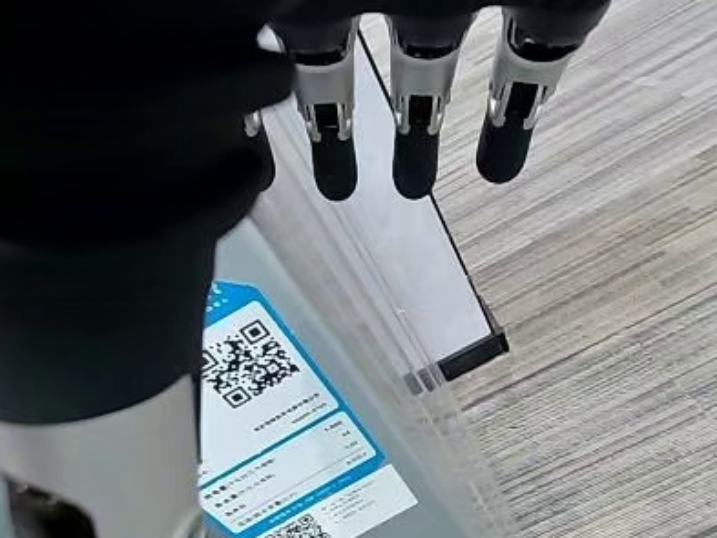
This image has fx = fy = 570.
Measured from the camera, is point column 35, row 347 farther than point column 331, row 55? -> no
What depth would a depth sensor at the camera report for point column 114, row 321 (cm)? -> 6.3
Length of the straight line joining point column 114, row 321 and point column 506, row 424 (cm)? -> 83.8
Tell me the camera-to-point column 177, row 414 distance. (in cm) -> 7.6
